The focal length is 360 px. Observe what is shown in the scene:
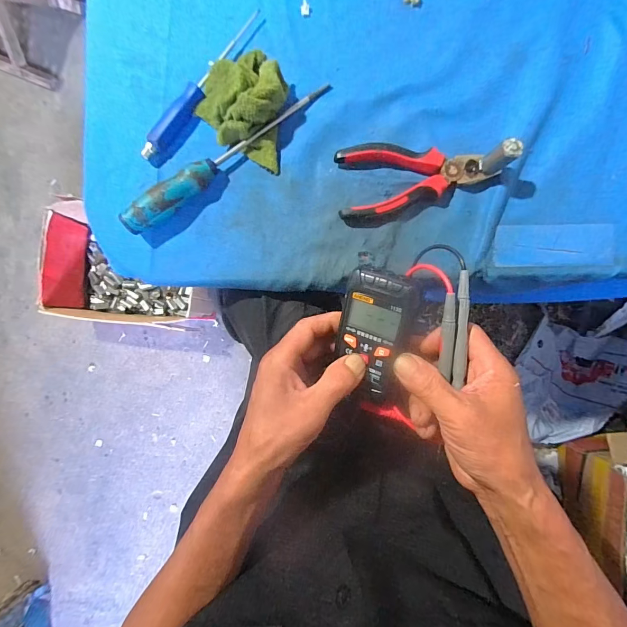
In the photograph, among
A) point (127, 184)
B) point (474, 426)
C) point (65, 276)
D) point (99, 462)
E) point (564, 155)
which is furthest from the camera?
point (99, 462)

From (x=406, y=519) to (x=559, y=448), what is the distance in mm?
784

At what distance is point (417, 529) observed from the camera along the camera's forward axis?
331 mm

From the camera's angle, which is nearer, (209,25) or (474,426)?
(474,426)

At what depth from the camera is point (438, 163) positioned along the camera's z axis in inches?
13.90

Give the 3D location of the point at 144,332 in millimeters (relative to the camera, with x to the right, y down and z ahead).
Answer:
(-485, 56, 1041)

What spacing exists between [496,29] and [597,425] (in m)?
0.89

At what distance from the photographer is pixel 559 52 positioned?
36.2cm

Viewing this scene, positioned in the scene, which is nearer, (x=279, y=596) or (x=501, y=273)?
(x=279, y=596)

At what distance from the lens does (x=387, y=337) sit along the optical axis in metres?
0.29

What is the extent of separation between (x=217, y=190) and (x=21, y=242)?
1050 mm

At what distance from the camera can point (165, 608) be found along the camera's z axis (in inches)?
11.00

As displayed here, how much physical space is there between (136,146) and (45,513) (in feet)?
3.77

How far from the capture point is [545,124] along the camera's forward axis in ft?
1.18

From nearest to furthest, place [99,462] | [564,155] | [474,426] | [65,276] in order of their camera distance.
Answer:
[474,426]
[564,155]
[65,276]
[99,462]

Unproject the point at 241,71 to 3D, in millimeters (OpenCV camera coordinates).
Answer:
(-70, -235, 359)

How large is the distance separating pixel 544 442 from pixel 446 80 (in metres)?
0.87

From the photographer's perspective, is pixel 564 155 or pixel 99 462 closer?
pixel 564 155

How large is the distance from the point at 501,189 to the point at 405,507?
0.33 metres

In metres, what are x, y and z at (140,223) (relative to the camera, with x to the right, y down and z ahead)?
(-0.171, -0.088, 0.363)

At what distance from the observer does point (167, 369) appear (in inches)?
40.87

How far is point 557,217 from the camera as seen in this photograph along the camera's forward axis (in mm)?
360

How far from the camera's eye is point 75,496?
1.03 meters
